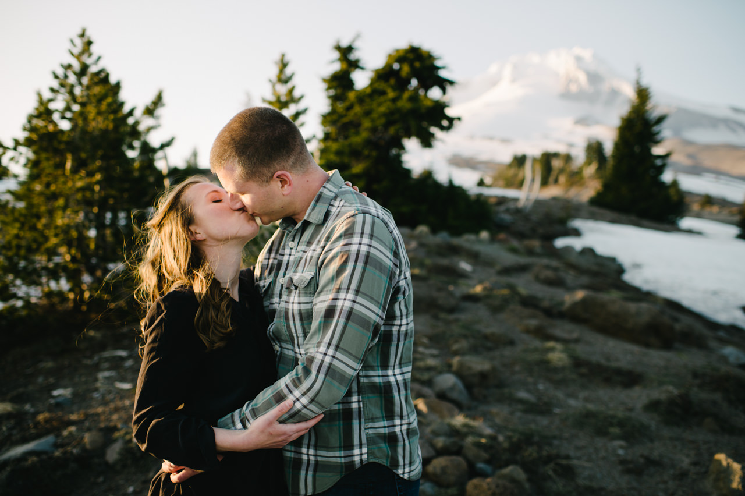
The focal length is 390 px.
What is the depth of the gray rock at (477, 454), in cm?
399.0
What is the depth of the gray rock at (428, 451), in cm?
397.1
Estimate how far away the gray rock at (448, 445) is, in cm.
407.0
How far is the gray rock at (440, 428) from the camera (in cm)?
435.2
